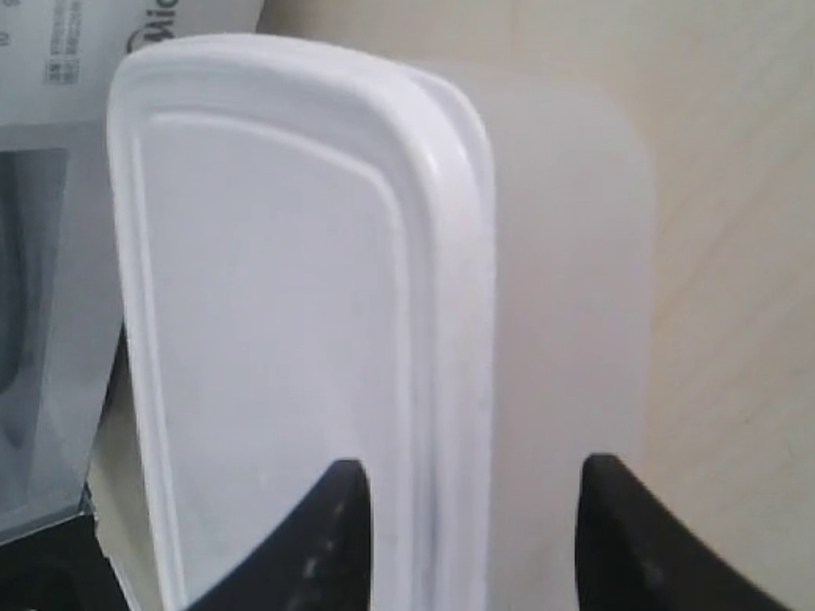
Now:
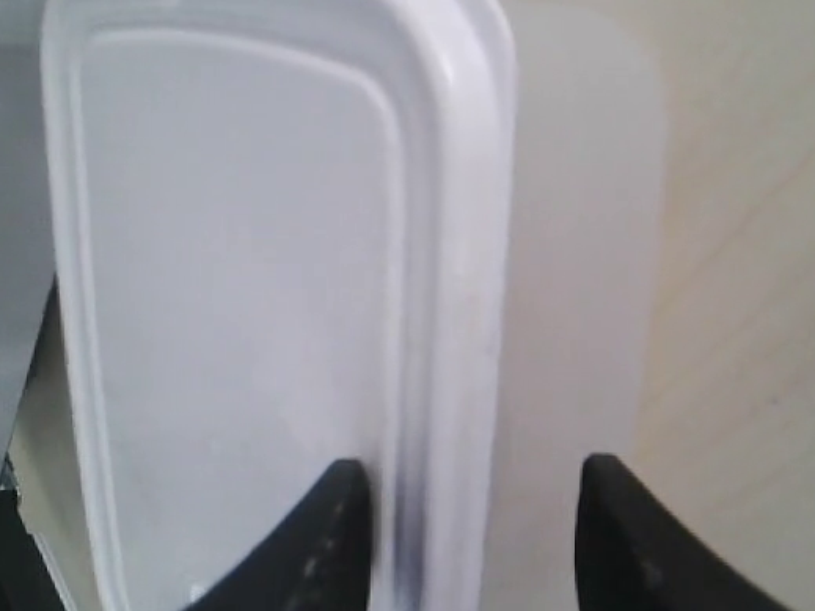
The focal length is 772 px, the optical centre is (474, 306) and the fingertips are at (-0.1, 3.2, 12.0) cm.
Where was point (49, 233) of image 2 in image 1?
[118, 283]
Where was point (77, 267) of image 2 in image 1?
[142, 313]
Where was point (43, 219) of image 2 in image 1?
[112, 271]
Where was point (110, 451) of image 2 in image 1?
[173, 479]
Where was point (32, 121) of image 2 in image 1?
[99, 185]
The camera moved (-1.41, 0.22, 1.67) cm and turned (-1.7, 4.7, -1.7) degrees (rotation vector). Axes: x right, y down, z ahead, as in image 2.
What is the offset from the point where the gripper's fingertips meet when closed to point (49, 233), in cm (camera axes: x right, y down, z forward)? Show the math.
Match in image 1: (118, 283)
Lens distortion: small, but the parallax is too slight for a reliable depth
Depth ≈ 29.1 cm
Right of the camera ≈ -15.8 cm
Down from the camera ≈ -2.7 cm
From the fingertips = (right, down, depth) − fingertips = (-15.8, -2.7, 29.1) − (-0.1, 3.2, 12.0) = (-15.7, -5.9, 17.1) cm
Would the fingertips close on that exact spot? no
